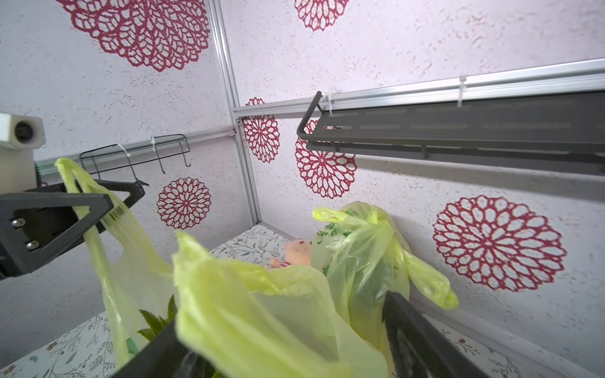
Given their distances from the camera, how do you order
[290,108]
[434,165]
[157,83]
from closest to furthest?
[434,165] → [290,108] → [157,83]

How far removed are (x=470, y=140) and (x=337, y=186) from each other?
0.341 meters

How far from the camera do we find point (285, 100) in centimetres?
59.9

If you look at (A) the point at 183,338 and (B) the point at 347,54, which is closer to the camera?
(A) the point at 183,338

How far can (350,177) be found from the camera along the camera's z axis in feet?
1.756

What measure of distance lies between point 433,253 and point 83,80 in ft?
2.943

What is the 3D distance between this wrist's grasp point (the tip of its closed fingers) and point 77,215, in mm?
236

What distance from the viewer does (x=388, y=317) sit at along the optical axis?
9.3cm

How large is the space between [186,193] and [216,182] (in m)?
0.110

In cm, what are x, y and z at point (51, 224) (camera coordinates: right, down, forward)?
(-23.4, 3.5, 19.9)

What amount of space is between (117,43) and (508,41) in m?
0.816

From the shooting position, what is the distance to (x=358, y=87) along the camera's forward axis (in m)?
0.445

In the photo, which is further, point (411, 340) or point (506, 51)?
point (506, 51)

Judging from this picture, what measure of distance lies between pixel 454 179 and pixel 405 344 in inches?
15.27

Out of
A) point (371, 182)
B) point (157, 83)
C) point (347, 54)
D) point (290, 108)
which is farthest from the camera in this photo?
point (157, 83)

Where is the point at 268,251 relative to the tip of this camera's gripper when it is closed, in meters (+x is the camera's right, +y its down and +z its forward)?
(-0.106, 0.156, 0.612)

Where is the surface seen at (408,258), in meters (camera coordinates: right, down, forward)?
(0.159, 0.099, 0.308)

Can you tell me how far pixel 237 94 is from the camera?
0.760 metres

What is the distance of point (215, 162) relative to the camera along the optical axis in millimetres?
782

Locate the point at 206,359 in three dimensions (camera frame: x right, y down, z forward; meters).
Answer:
(-0.033, 0.058, 0.075)

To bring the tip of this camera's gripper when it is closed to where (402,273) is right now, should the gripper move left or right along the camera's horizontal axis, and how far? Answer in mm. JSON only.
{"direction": "right", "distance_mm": 143}

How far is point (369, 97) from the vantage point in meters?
0.404

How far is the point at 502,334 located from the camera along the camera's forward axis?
39.5cm

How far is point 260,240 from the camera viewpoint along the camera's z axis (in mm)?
775

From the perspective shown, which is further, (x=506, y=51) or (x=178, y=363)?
(x=506, y=51)

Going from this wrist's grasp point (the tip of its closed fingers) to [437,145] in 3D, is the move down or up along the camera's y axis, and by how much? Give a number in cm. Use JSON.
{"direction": "up", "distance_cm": 10.0}

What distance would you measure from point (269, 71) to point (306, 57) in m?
0.149
